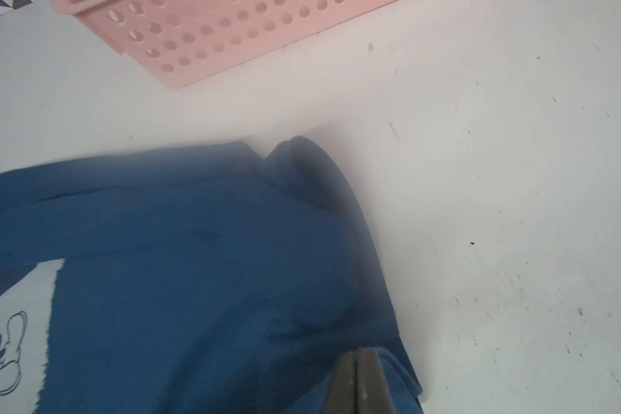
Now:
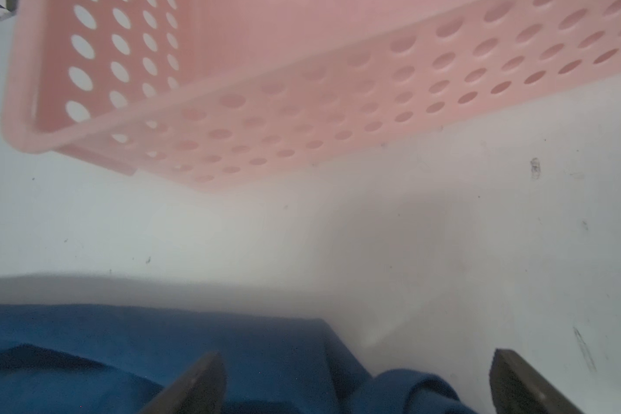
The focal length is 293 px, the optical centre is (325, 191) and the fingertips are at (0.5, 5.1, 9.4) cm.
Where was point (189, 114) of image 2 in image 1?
out of view
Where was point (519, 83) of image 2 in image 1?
out of view
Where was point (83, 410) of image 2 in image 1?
[90, 211]
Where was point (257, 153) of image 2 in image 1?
[200, 45]
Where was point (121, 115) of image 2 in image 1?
out of view
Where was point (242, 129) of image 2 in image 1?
[188, 16]
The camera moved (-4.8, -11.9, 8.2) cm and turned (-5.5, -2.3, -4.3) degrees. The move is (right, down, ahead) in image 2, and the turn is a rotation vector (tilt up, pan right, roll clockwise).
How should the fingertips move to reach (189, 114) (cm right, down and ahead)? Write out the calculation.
In image 1: out of view, so can't triangulate
Depth by eye ≈ 9.9 cm
Right of the camera ≈ -4.6 cm
Down from the camera ≈ -2.4 cm
Offset = (right, down, depth) − fingertips = (-4.6, -2.4, 9.9) − (0.5, 5.1, 9.4) = (-5.1, -7.5, 0.5) cm
Would closing now pinch that exact spot? no
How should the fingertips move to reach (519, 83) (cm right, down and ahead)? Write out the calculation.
In image 1: out of view, so can't triangulate
Depth by eye ≈ 13.3 cm
Right of the camera ≈ 8.8 cm
Down from the camera ≈ -4.5 cm
Offset = (right, down, depth) − fingertips = (8.8, -4.5, 13.3) − (0.5, 5.1, 9.4) = (8.3, -9.6, 3.9) cm
Would closing now pinch that exact spot? no
